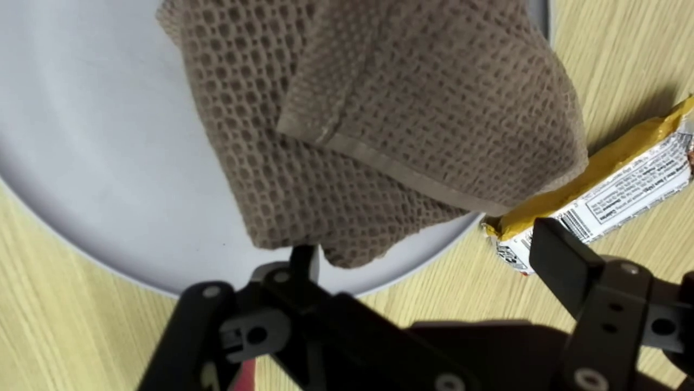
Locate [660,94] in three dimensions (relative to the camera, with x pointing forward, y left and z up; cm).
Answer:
(21.0, -16.4, 5.1)

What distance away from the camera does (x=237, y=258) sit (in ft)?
0.782

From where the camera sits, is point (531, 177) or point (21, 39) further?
point (21, 39)

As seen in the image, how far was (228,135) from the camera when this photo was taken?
11.9 centimetres

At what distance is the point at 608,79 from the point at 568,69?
23 mm

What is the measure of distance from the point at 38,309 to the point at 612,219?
1.146 feet

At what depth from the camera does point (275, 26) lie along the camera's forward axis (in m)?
0.114

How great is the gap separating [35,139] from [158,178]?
0.184 ft

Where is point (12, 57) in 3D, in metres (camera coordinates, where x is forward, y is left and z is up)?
(0.172, 0.147, 0.058)

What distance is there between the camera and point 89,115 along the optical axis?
19.0 centimetres

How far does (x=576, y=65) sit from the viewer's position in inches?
7.84

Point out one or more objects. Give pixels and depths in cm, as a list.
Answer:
- brown waffle-weave cloth (411, 108): 12.1 cm

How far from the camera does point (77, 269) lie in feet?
0.789

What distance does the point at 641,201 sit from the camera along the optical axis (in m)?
0.209

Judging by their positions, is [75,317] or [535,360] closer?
[535,360]

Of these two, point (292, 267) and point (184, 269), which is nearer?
point (292, 267)

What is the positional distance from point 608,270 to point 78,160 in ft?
0.756

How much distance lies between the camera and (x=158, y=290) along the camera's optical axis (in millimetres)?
228
